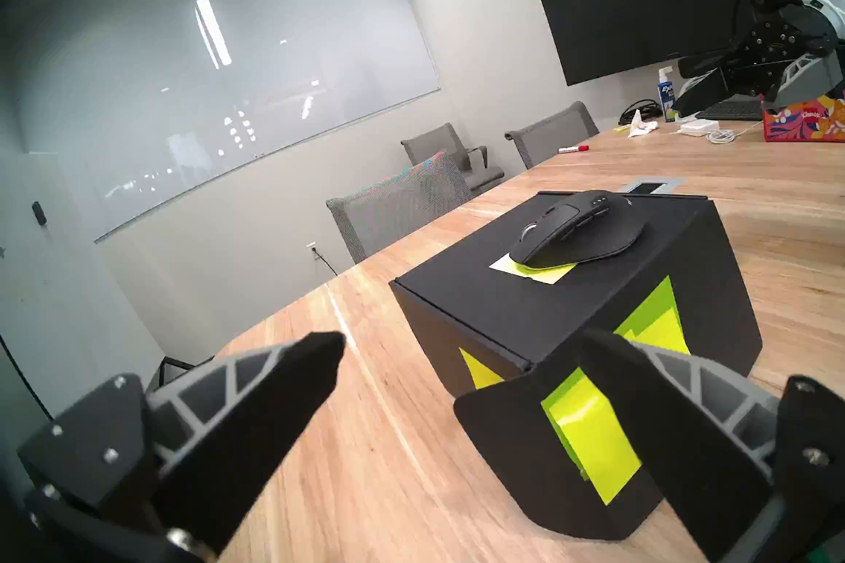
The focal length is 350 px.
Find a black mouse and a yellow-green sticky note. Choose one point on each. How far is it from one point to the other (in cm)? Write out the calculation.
Black mouse: pixel (549, 243), depth: about 26.9 cm
Yellow-green sticky note: pixel (581, 416), depth: about 19.1 cm
Difference in the image plane: about 9.7 cm
Depth difference = 26.9 - 19.1 = 7.8 cm
Total distance = sqrt(difference in the image plane^2 + depth difference^2) = sqrt(9.7^2 + 7.8^2) = 12.4 cm
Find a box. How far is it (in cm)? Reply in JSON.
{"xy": [494, 331], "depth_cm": 22.6}
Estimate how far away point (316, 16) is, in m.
2.310
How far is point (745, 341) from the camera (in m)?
0.274
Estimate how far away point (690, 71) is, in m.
1.095
